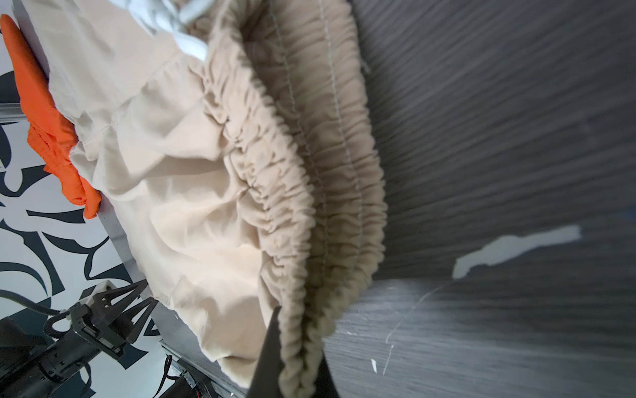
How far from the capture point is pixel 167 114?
126 mm

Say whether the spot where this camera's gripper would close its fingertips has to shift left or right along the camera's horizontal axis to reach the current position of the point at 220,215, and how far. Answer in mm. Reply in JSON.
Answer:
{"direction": "left", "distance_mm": 46}

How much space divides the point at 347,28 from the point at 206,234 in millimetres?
117

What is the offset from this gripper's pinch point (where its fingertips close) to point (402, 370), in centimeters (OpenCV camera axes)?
(4.9, 2.7, 1.4)

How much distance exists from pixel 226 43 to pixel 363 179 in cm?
6.3

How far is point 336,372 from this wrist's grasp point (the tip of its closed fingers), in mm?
77

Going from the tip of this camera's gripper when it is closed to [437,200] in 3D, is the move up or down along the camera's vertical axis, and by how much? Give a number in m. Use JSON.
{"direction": "up", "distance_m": 0.051}

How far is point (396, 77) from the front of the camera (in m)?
0.069

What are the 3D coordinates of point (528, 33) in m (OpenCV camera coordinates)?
(0.051, -0.036, 0.051)

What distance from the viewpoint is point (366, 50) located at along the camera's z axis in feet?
0.232

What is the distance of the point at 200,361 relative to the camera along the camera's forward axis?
1.344ft

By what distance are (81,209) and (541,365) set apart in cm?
94.4

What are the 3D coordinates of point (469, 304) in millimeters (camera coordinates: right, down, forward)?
(58, 34, 78)

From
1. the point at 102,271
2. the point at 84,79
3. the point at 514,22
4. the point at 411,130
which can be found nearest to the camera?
the point at 514,22

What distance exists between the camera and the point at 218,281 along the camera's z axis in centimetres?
16.6

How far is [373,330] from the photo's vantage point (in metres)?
0.111

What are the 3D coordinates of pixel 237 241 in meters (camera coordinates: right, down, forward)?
(-0.036, 0.020, 0.118)

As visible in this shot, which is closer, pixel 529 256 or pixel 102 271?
pixel 529 256

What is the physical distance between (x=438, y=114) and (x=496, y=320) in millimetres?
67

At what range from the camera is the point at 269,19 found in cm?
7.6

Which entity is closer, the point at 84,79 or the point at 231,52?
the point at 231,52

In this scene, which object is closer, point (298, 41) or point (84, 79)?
point (298, 41)

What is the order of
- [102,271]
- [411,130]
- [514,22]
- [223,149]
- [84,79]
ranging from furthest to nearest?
[102,271] → [84,79] → [223,149] → [411,130] → [514,22]

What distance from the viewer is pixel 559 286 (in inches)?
2.43

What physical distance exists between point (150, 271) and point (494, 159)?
438mm

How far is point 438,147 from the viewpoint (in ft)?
0.225
